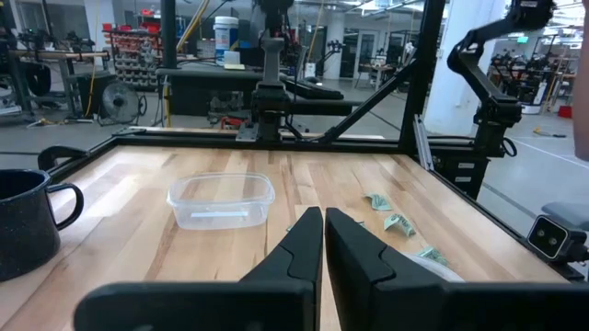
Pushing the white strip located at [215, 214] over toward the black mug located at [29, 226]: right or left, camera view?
Left.
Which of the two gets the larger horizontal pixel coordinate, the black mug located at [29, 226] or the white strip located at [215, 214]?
The white strip.
